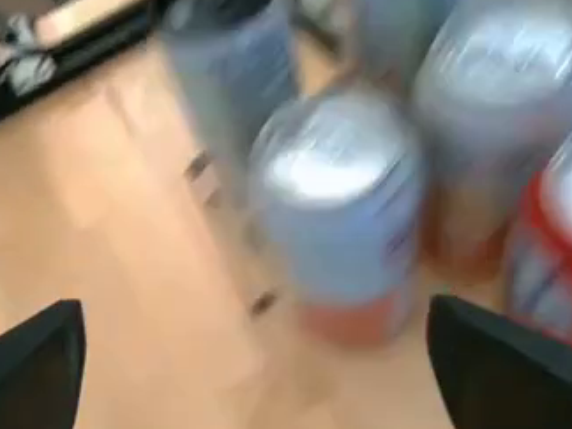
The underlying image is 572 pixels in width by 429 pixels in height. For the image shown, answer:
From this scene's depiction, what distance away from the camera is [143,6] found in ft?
2.612

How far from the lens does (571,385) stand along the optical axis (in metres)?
0.077

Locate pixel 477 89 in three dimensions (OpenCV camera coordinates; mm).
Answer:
(69, -46, 223)

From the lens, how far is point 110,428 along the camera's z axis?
43.8 centimetres

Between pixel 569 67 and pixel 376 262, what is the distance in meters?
0.095

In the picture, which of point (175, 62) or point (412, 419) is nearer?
point (175, 62)

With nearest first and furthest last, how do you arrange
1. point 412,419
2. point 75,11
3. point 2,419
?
point 2,419 → point 412,419 → point 75,11

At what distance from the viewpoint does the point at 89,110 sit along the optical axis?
698 millimetres

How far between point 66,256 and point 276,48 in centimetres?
40.8

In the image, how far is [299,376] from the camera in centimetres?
44.3

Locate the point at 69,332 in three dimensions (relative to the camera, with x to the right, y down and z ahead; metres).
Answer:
(-0.034, 0.019, 0.086)

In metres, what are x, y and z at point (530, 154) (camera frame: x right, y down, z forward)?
(0.089, -0.022, 0.226)

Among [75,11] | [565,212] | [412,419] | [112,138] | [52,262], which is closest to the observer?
[565,212]

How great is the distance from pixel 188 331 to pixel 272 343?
75 mm

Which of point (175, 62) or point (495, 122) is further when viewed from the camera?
point (175, 62)

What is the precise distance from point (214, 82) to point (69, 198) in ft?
1.409

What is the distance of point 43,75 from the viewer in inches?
28.50

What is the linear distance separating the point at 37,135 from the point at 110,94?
104 millimetres

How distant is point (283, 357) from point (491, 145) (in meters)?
0.280

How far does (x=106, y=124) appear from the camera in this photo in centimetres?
67.5

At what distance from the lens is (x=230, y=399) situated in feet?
1.440

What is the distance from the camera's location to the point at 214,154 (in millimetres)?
288

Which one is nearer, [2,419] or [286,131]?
[2,419]
